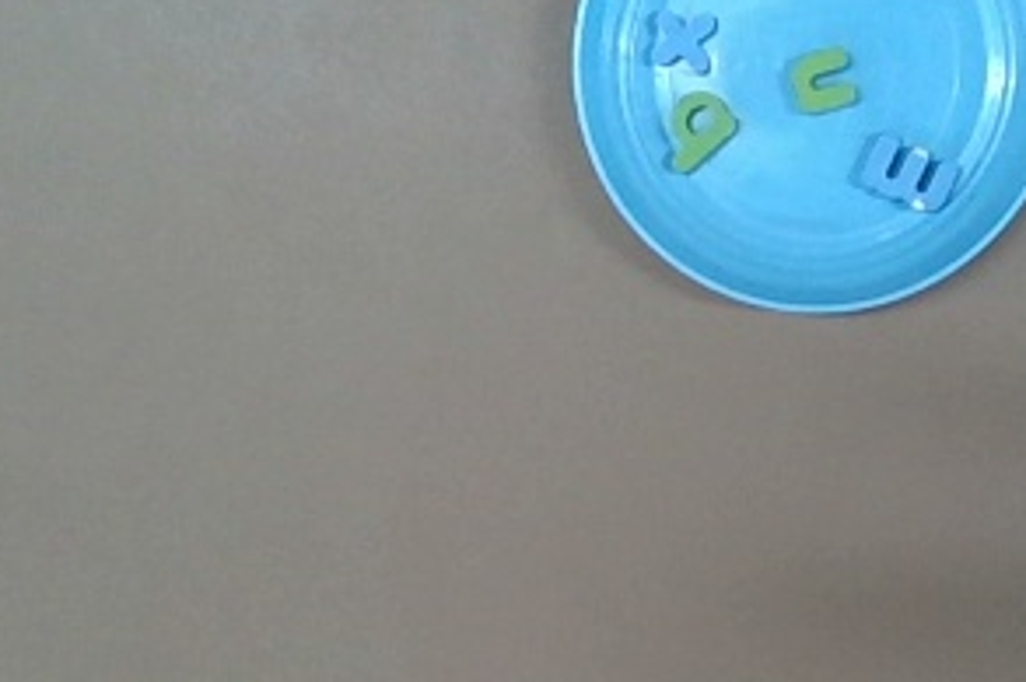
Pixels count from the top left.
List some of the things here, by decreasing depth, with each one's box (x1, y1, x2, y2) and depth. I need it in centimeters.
1. green letter: [672, 91, 739, 175], 57.0 cm
2. green letter: [788, 49, 861, 115], 56.4 cm

